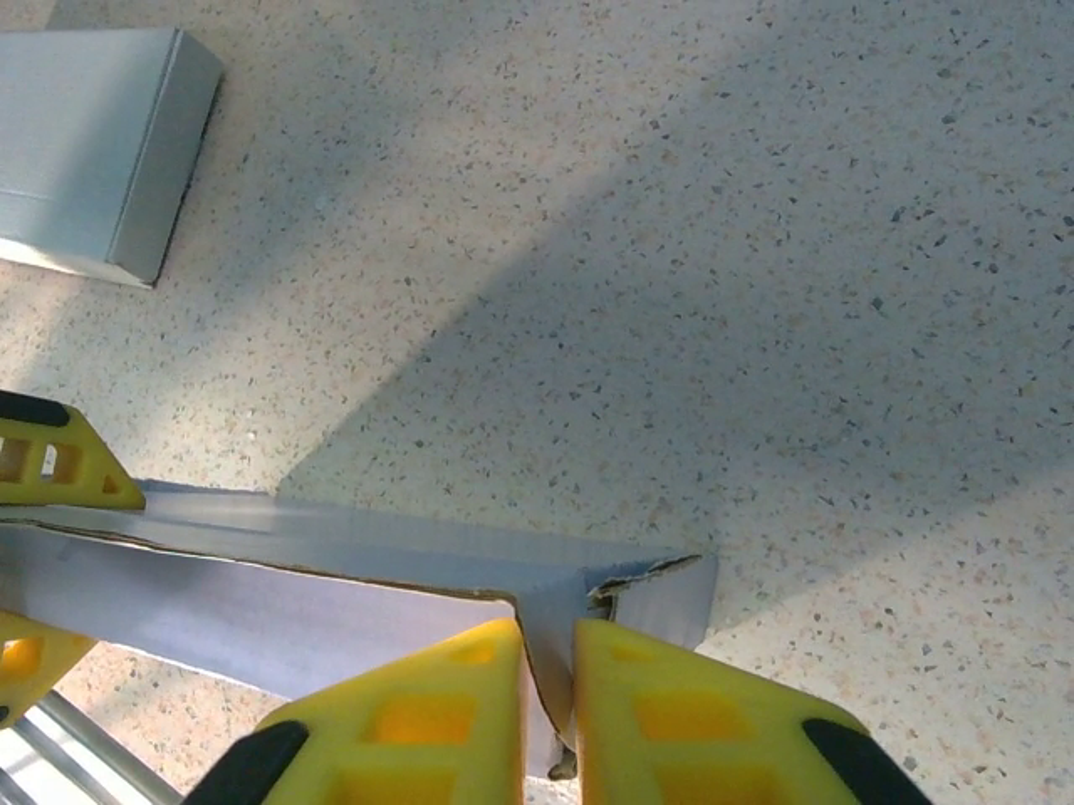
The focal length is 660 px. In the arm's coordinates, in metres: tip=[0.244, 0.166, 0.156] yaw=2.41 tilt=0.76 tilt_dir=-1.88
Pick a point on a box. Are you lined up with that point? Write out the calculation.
Box: pixel (103, 108)
Where the gripper would land if lowered straight down: (550, 652)
Offset right in the image ≈ -0.299 m
Offset up in the image ≈ 0.252 m
Image right, in the arm's axes = (cos(yaw), sin(yaw)) = (cos(2.41), sin(2.41)) = (-0.744, 0.668)
Image up, in the arm's axes = (-sin(yaw), cos(yaw)) = (-0.668, -0.744)
Move = offset right × image right + offset up × image up = -0.299 × (-0.744, 0.668) + 0.252 × (-0.668, -0.744) = (0.054, -0.387) m
Goal = tip + move = (0.244, 0.166) + (0.054, -0.387) = (0.298, -0.221) m
Distance to move = √(0.054² + (-0.387)²) = 0.391 m
Lined up (within 0.02 m)? 0.391 ≥ 0.02, so no
